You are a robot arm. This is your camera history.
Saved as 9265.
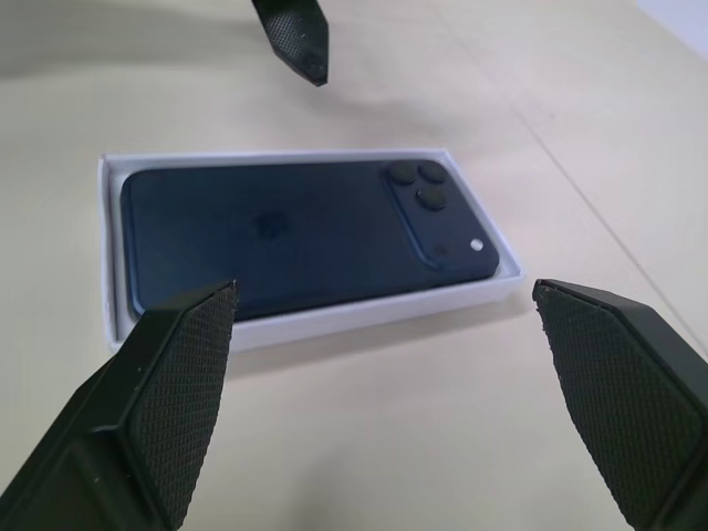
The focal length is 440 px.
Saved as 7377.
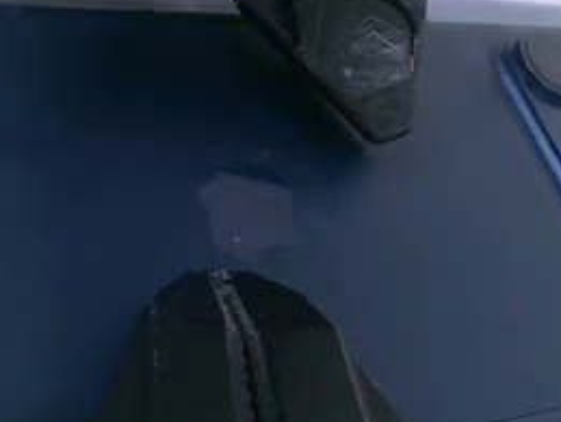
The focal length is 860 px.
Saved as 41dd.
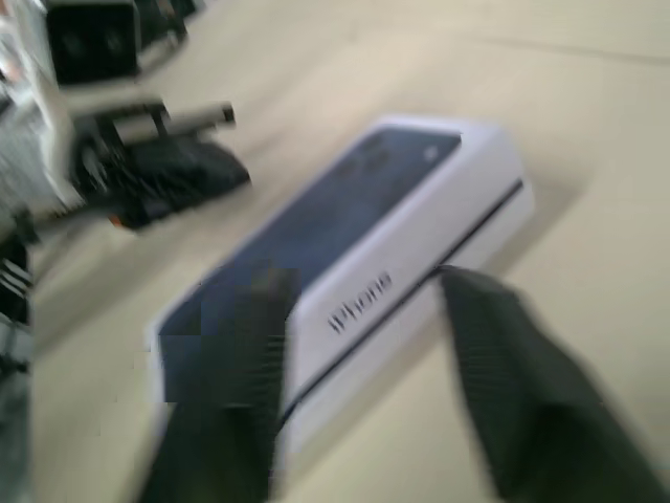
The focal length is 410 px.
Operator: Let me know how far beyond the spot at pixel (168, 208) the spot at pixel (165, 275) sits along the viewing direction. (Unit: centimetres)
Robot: 6.1 cm
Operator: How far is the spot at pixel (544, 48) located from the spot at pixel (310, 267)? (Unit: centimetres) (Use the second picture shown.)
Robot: 7.0 cm
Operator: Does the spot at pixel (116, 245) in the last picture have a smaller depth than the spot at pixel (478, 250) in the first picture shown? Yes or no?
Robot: no
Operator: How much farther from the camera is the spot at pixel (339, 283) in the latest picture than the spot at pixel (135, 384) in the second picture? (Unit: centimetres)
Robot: 6.5 cm
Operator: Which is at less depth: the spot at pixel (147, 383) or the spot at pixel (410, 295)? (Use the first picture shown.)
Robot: the spot at pixel (147, 383)
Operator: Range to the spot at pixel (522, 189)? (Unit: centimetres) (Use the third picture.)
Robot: 16.7 cm
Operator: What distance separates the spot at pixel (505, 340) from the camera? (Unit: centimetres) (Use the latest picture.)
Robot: 6.8 cm
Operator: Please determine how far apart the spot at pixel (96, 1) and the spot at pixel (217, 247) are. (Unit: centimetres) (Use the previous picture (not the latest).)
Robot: 4.3 cm
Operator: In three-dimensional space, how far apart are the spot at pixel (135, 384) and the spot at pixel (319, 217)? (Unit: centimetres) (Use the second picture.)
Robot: 4.6 cm
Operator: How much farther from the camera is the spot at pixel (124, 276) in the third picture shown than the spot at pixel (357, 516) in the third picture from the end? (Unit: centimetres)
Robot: 17.5 cm
